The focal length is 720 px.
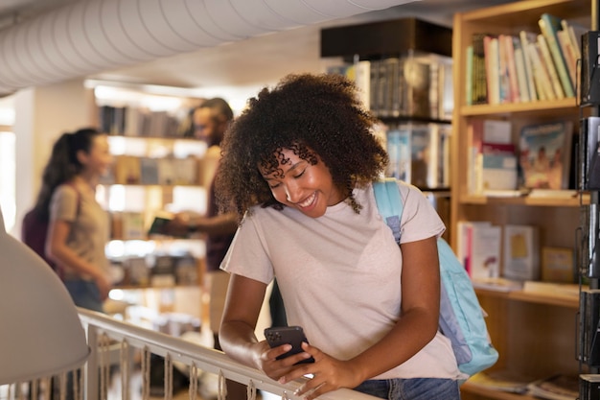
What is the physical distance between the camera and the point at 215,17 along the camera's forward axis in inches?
78.9

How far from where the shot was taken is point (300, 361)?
1297mm

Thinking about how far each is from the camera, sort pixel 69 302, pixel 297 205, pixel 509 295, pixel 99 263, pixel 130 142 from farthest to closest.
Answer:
pixel 130 142 > pixel 99 263 > pixel 509 295 > pixel 297 205 > pixel 69 302

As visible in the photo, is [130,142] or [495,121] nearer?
[495,121]

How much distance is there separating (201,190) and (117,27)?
383 cm

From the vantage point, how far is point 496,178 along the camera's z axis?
316 centimetres

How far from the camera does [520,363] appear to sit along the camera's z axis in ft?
10.7

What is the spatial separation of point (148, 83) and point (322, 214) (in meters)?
4.83

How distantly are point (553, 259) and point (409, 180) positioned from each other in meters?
0.71

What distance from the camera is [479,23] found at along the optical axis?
3209mm

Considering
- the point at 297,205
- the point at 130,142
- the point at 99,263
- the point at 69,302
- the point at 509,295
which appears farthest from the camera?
the point at 130,142

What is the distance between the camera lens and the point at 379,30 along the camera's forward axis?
11.3 ft

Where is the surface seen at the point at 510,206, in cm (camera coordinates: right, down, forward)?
(97, 3, 334)

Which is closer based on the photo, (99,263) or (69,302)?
(69,302)

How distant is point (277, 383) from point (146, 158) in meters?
4.57

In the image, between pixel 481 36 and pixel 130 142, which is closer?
pixel 481 36

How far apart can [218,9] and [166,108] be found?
4474mm

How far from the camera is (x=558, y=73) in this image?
9.24 feet

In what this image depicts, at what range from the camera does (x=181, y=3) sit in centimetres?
208

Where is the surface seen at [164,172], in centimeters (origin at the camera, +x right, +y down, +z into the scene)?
(-111, -23, 589)

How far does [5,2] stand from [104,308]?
1.63 meters

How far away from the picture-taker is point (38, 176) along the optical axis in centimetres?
516

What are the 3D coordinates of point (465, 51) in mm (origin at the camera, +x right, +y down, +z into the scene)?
(730, -656, 3193)
